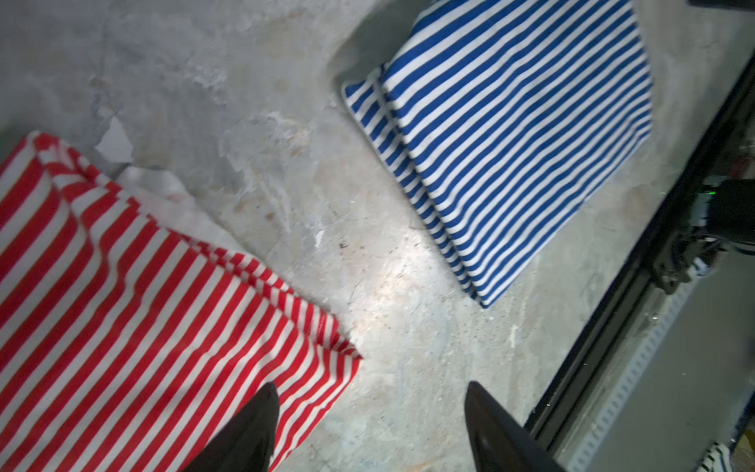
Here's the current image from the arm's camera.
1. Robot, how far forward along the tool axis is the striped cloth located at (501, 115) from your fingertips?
Counting only the direction the gripper points, the striped cloth located at (501, 115) is ahead of the jaw tips by 137 millimetres.
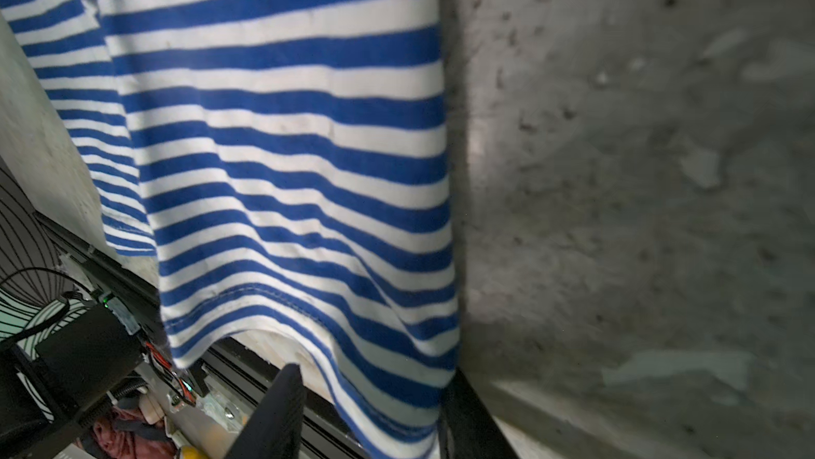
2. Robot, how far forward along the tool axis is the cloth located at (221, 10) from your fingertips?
Counting only the direction the gripper points, the cloth located at (221, 10) is ahead of the jaw tips by 10 millimetres.
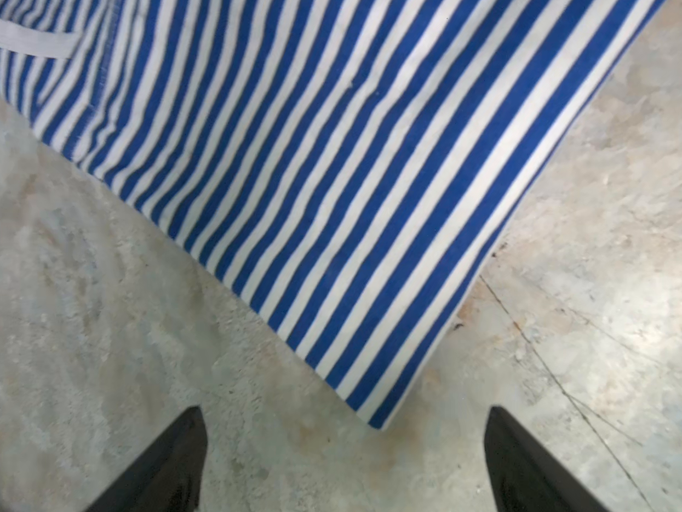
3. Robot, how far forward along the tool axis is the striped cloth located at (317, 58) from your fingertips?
Counting only the direction the gripper points, the striped cloth is ahead of the jaw tips by 87 millimetres.
